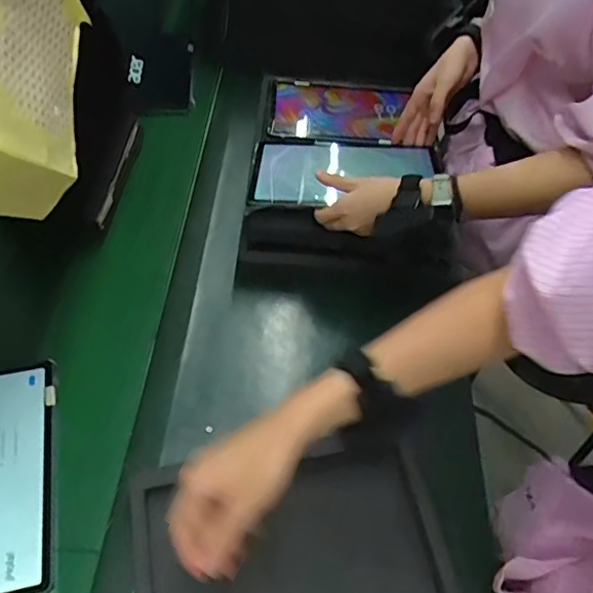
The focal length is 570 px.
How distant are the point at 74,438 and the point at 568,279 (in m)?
0.524

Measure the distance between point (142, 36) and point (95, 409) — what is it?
813mm

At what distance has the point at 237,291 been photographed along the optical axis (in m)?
0.768

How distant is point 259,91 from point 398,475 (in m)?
0.736

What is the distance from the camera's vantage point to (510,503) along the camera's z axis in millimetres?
569

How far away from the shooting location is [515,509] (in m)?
0.547

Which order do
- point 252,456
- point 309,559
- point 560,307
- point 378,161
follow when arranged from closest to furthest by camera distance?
point 560,307
point 252,456
point 309,559
point 378,161

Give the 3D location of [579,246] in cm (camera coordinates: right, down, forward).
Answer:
(16.6, -2.9, 33.6)

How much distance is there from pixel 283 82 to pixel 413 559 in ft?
2.577

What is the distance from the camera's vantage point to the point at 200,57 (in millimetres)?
1072

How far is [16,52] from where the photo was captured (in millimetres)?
327

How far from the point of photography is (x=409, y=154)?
31.99 inches

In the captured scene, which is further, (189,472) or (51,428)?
(51,428)

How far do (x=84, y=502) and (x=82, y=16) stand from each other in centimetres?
45.1

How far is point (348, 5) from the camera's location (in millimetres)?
878

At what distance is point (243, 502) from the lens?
0.421 m

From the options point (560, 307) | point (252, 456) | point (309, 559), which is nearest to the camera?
point (560, 307)

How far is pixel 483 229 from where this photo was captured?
740mm

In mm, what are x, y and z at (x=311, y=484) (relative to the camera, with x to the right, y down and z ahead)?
(15, 190, 578)

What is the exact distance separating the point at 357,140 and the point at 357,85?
17.5cm

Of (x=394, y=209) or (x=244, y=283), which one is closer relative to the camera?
(x=394, y=209)

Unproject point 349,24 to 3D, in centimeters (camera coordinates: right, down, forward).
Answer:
(8.5, -43.7, 91.9)

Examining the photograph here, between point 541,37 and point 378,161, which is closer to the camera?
point 541,37
